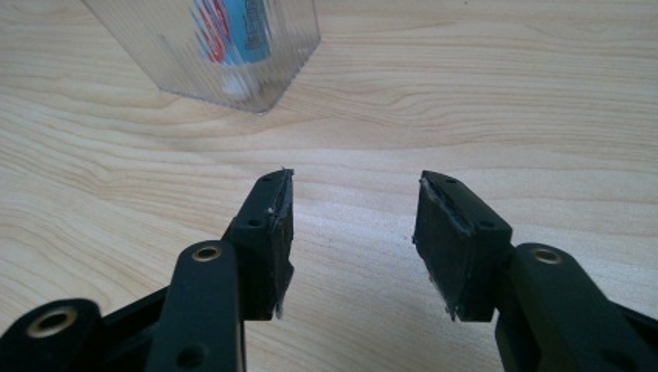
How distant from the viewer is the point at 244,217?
0.254 feet

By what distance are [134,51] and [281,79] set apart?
9.5cm

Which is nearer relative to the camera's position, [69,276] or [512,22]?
[69,276]

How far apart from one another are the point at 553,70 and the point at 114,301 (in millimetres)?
257

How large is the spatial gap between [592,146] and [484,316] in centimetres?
12.5

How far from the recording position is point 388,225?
155 millimetres

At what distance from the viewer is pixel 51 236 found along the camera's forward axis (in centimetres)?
19.0

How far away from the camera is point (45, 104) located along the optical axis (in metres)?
0.263

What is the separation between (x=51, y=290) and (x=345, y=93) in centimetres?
19.0

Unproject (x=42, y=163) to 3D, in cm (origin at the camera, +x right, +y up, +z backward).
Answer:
(-19.3, 1.5, -22.6)

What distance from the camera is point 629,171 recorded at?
0.479 ft

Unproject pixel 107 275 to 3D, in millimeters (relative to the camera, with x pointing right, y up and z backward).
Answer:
(-112, -45, -170)

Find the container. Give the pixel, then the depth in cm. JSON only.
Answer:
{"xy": [225, 47], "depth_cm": 16.6}

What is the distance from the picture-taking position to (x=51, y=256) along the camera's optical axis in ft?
0.600

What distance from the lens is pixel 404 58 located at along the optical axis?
0.211 metres

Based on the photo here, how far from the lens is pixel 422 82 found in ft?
0.646

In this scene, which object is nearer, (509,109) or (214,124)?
(509,109)

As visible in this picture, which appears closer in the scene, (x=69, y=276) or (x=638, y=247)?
(x=638, y=247)
